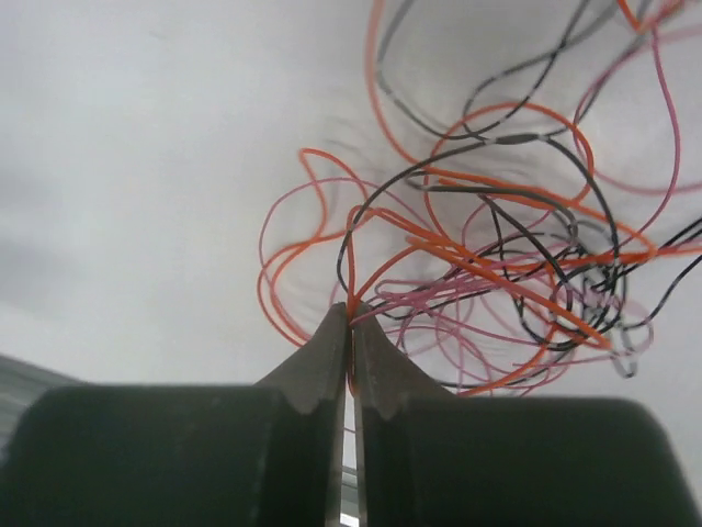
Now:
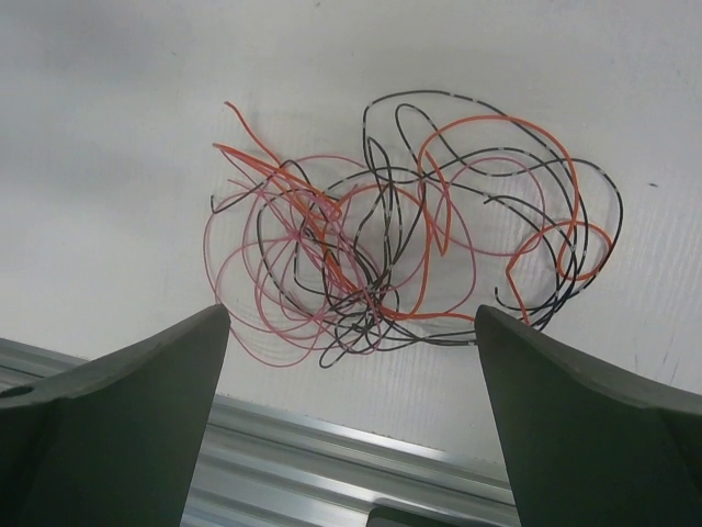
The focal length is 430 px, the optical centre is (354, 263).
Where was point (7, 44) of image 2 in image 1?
out of view
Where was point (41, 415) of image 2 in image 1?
on the gripper
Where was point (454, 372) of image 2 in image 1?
hidden
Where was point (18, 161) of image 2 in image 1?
out of view
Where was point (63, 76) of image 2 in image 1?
out of view
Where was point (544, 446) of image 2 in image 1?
on the gripper
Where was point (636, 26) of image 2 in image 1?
out of view
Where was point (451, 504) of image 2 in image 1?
out of view
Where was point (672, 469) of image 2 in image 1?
on the gripper
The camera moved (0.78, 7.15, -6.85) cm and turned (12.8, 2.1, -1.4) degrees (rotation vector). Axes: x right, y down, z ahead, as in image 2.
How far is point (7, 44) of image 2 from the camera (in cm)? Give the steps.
Same point in image 1: out of view, so can't triangulate
Estimated depth ≈ 30.7 cm
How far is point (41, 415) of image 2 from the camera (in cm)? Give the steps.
Same point in image 1: it moves with the camera, so can't triangulate
Estimated depth ≈ 6.2 cm
